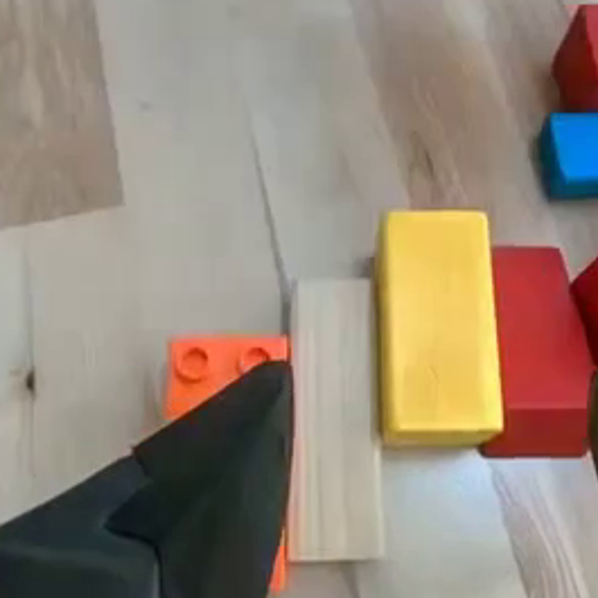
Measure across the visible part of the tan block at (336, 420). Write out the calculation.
True size ≈ 7.5 cm
Edge pixels: (336, 278), (336, 560)
Apparent size = 560 − 278 = 282 px
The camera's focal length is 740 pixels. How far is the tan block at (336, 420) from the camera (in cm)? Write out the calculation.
Depth = focal length × true size / apparent size = 740 × 7.5 / 282 = 19.7 cm
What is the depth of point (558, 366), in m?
0.20
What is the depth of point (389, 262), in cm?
19.6
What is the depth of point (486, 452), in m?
0.21
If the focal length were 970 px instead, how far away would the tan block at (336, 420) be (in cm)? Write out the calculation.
Depth = focal length × true size / apparent size = 970 × 7.5 / 282 = 25.8 cm
